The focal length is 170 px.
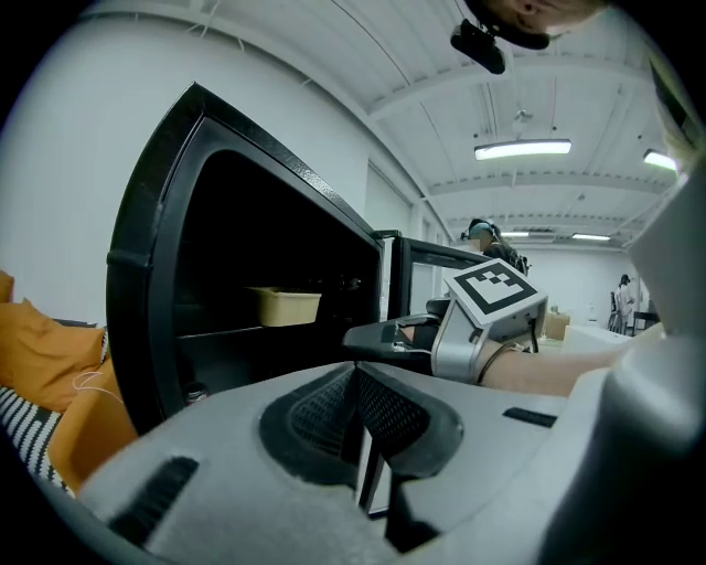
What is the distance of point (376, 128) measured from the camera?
1.45 meters

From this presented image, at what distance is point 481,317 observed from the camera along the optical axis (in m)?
0.09

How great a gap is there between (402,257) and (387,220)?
2247 mm

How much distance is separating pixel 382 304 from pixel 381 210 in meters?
2.17

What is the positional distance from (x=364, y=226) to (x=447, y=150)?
264.7cm

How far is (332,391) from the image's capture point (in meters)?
0.08

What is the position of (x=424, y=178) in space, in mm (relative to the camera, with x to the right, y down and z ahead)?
(1234, -1828, 2513)

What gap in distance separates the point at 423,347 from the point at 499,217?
15.537ft

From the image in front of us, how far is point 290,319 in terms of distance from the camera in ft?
0.73

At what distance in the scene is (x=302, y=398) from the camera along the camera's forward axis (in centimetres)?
6.5

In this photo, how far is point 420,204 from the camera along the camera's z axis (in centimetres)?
287.1

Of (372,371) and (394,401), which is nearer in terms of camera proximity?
(394,401)

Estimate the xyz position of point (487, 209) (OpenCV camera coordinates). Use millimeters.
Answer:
(2944, -1624, 2929)

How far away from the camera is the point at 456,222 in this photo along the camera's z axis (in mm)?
3631

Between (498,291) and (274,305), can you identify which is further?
(274,305)

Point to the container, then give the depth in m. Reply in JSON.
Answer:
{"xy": [284, 305], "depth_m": 0.211}

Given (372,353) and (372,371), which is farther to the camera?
(372,353)

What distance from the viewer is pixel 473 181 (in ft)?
7.38
